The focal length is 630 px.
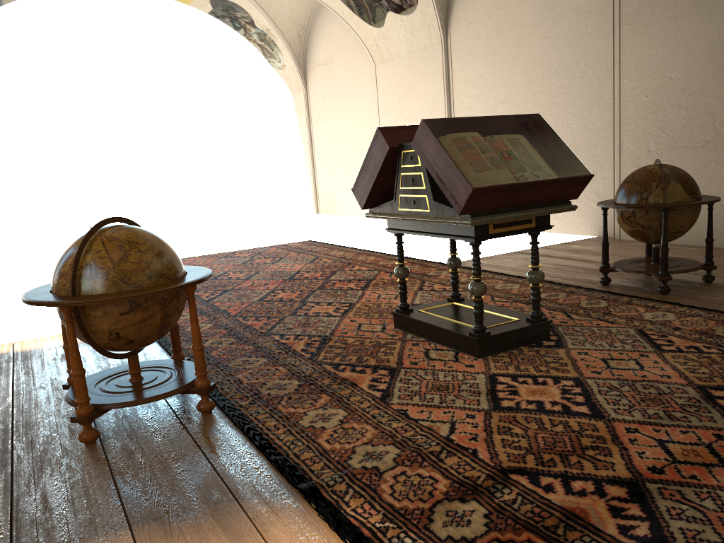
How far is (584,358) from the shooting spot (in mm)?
4924

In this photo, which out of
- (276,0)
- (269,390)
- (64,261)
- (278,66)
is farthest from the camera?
(278,66)

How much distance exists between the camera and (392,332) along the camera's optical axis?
6.11 metres

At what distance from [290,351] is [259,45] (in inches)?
709

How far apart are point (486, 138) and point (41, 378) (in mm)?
4429

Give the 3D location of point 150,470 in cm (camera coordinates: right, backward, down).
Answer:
(-125, -370, 110)

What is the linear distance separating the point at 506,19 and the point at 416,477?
37.5 ft

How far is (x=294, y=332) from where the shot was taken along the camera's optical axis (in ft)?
21.0

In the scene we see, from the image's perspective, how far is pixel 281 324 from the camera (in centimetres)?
679

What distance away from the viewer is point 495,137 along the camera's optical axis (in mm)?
5055

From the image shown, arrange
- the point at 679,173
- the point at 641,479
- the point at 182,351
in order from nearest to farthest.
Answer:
the point at 641,479 < the point at 182,351 < the point at 679,173

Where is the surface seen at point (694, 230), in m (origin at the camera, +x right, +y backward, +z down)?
(5.12, -9.64, -0.83)

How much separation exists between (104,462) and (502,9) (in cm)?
1178

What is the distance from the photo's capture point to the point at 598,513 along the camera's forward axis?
2862 millimetres

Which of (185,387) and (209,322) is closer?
(185,387)

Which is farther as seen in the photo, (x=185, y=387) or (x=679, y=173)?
(x=679, y=173)

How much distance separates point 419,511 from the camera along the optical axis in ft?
9.83

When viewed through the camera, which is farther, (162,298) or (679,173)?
(679,173)

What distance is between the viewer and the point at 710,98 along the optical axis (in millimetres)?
9087

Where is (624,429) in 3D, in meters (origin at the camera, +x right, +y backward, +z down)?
(1.54, -3.67, 0.85)

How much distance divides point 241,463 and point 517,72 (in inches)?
431

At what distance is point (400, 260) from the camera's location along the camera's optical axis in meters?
6.08

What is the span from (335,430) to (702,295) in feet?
15.5
